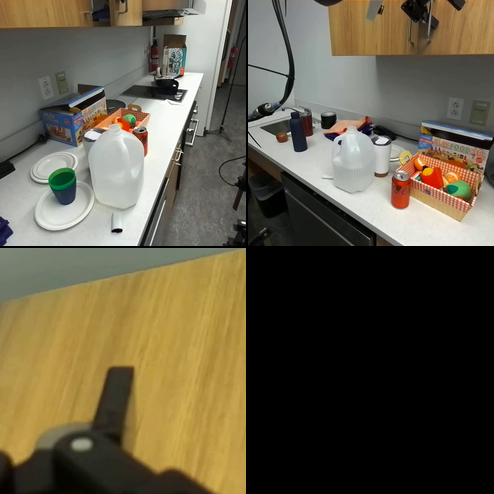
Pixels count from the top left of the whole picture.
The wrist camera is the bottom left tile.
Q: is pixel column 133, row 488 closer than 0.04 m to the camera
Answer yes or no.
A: no
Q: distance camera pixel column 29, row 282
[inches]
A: 50.7 in
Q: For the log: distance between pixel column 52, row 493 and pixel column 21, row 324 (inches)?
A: 15.1 in
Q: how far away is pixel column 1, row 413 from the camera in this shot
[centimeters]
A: 46.4 cm
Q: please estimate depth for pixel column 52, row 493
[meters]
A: 0.116 m
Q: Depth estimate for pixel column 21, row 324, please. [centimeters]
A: 48.7 cm
